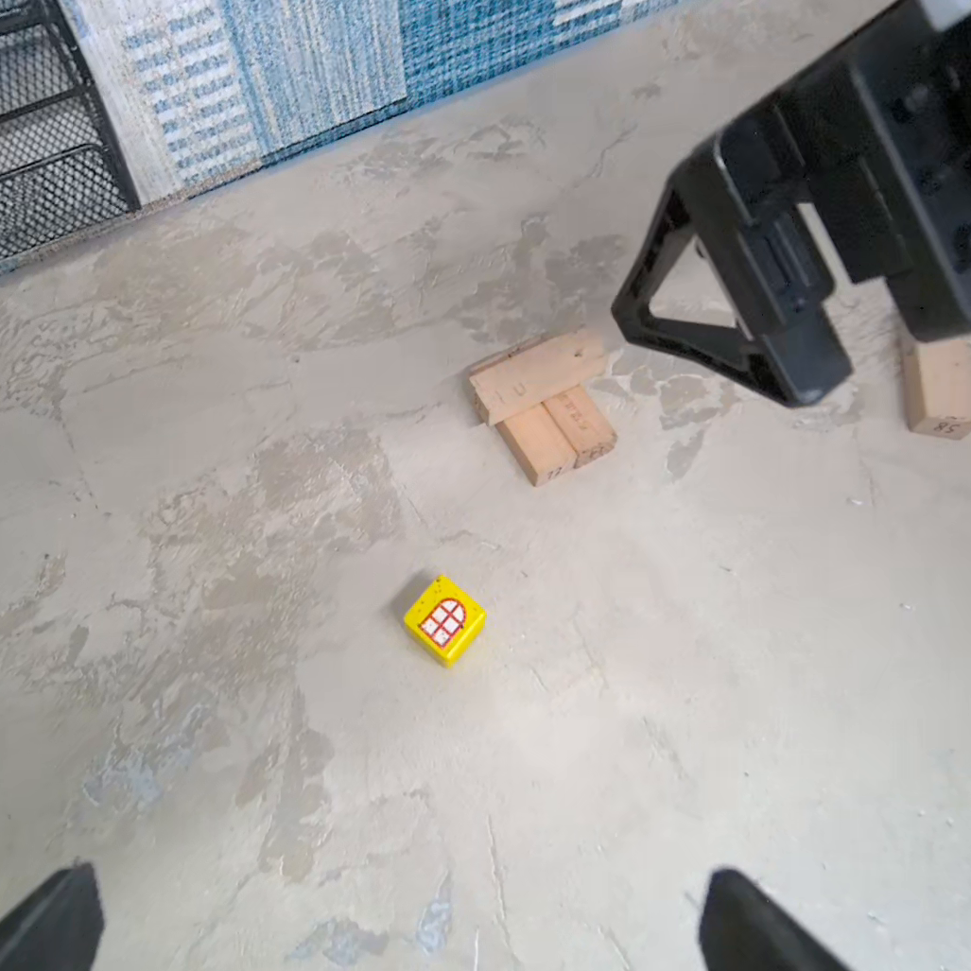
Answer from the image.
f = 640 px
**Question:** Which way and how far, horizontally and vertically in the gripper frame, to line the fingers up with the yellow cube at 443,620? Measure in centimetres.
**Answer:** Right 2.3 cm, down 10.3 cm.

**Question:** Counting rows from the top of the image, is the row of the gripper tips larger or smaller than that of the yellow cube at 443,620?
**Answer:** Larger.

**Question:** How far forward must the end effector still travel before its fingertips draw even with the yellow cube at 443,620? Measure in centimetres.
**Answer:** 17.9 cm.

